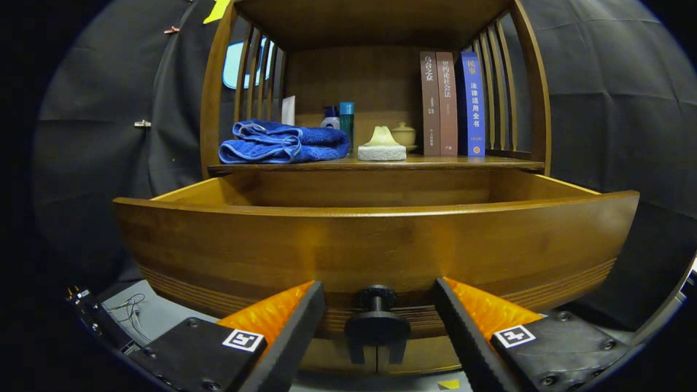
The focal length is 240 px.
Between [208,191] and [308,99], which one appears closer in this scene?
[208,191]

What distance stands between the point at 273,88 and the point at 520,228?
2.032 ft

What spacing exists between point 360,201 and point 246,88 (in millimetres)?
379

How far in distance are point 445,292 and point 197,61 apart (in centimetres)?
147.5

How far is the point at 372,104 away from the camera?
2.014 feet

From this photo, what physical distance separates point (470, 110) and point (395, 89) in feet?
0.838

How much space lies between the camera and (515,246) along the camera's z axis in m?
0.127

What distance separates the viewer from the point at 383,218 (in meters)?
0.130

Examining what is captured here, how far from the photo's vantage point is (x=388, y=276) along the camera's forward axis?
0.139m

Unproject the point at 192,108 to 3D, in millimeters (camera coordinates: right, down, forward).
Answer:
(-821, -487, 957)

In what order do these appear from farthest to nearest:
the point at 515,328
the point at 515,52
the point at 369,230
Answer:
1. the point at 515,52
2. the point at 369,230
3. the point at 515,328

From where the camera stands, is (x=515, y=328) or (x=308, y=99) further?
(x=308, y=99)

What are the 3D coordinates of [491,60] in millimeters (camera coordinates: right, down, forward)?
(326, -368, 402)

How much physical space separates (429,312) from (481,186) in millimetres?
346

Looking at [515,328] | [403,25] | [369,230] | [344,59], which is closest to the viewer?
[515,328]

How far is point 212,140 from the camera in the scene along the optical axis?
13.27 inches

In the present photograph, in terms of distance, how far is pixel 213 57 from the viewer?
287mm

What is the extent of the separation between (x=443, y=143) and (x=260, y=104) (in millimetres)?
425

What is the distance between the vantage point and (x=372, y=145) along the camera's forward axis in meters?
0.346

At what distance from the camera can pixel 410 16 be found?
0.371m

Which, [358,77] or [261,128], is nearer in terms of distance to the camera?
[261,128]

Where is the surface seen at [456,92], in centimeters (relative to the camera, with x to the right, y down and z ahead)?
(23.3, -26.5, 44.3)

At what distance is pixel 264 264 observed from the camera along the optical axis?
14.6cm
